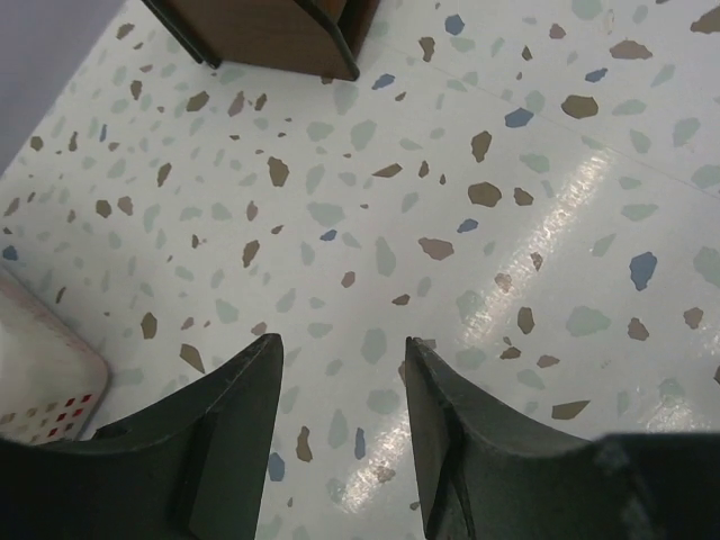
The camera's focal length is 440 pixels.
camera-nearest of the spot at [633, 183] and the spot at [78, 262]: the spot at [633, 183]
far object the spot at [262, 362] vs the spot at [582, 315]: the spot at [582, 315]
the spot at [531, 241] compared to the spot at [160, 384], nearer: the spot at [531, 241]
the spot at [116, 354] distance from lens: 0.308 metres
spatial distance the spot at [262, 362] to the spot at [582, 315]: 0.169 metres
point-to-point distance the spot at [160, 384]–the spot at [116, 354]: 0.046 metres
